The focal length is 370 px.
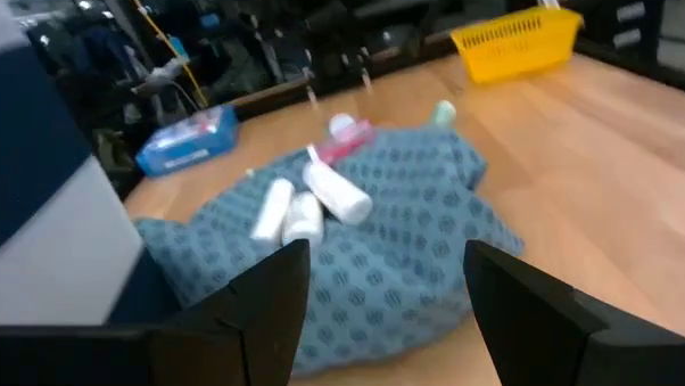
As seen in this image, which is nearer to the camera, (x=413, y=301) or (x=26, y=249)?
(x=26, y=249)

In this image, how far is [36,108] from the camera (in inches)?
6.83

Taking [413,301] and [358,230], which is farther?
[358,230]

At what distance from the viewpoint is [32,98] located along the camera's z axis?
6.77 inches

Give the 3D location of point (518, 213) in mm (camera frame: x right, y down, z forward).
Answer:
(150, 17, 310)

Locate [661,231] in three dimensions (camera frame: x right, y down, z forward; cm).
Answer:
(22.4, 2.7, 25.1)

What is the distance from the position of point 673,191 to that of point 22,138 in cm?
41.2

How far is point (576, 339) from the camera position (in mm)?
60

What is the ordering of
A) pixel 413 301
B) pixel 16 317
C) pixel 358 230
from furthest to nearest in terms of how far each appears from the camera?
pixel 358 230 → pixel 413 301 → pixel 16 317

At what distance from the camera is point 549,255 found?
0.859ft

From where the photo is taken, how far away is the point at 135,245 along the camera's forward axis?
0.727 ft

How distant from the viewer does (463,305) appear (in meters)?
0.214

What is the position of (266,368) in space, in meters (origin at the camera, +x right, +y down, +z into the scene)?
(-0.014, 0.033, 0.070)

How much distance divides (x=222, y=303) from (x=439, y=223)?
0.605 ft

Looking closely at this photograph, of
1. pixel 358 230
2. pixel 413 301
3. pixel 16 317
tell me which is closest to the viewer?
pixel 16 317

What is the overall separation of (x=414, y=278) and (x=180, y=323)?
175 mm

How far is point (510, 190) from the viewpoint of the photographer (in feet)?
1.105

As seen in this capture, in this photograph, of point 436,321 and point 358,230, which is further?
point 358,230

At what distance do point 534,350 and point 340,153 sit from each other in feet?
1.088

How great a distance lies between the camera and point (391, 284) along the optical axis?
0.698ft

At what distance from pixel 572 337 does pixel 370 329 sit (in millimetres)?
164

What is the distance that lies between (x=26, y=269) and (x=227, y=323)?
13.9 cm

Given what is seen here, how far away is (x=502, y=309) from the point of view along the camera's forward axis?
0.083 meters
